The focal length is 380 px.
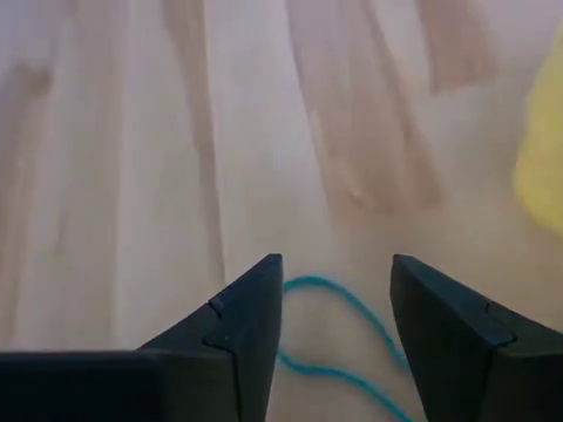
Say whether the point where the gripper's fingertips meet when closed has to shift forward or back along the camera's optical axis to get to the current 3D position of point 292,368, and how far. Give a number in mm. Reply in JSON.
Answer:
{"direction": "forward", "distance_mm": 24}

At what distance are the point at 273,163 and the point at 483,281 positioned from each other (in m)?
0.10

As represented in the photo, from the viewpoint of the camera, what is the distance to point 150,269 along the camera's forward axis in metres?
0.16

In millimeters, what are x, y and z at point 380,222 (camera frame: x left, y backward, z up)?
(-39, -146, -4)

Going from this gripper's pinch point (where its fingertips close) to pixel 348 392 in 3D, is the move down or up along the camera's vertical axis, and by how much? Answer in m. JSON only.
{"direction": "down", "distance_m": 0.042}

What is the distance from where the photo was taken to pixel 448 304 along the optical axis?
0.07 meters

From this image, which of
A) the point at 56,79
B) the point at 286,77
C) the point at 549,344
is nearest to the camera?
the point at 549,344

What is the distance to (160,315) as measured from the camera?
0.15 metres

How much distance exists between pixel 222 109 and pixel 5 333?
136 mm

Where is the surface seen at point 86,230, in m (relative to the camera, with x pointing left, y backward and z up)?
(0.089, -0.181, -0.009)

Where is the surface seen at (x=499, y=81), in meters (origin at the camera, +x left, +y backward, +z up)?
(-0.095, -0.159, 0.057)

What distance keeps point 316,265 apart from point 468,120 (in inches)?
3.50

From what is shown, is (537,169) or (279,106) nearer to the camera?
(537,169)

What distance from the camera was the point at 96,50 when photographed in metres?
0.24

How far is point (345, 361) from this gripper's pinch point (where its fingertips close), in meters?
0.04

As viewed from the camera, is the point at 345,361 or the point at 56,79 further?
the point at 56,79

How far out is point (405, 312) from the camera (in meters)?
0.09

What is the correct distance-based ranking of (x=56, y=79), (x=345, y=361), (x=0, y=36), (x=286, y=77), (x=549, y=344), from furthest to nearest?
1. (x=0, y=36)
2. (x=56, y=79)
3. (x=286, y=77)
4. (x=345, y=361)
5. (x=549, y=344)

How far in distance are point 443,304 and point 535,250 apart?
0.08m

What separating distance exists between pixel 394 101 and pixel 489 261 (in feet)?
0.27

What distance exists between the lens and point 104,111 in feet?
0.70

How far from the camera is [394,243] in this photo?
0.464ft

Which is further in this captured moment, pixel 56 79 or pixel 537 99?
pixel 56 79

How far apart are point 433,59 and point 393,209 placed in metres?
0.08

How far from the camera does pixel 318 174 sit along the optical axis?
0.16m

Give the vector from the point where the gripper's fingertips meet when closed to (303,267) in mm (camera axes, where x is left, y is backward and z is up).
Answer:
(10, -38, -4)

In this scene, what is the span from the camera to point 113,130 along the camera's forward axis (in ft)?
0.67
